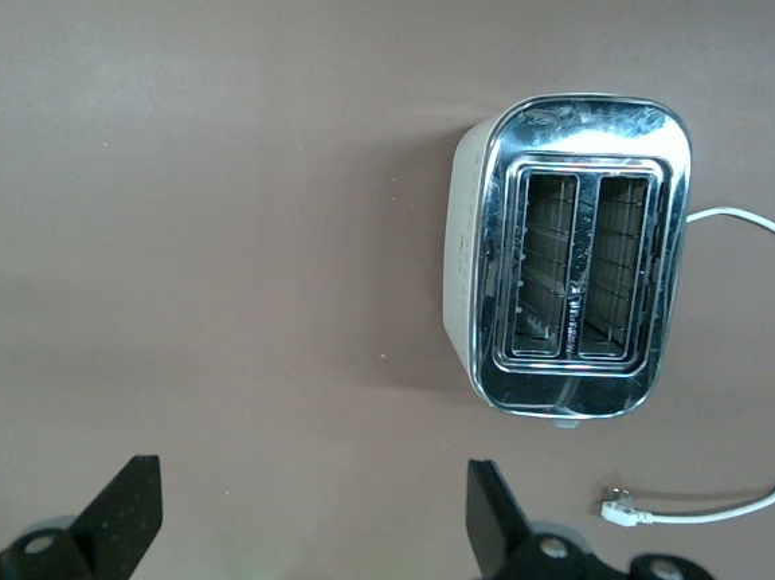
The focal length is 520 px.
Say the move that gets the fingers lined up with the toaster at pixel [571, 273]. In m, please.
Correction is 0.181 m to the right and 0.039 m up.

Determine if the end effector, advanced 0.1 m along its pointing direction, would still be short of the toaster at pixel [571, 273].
Yes

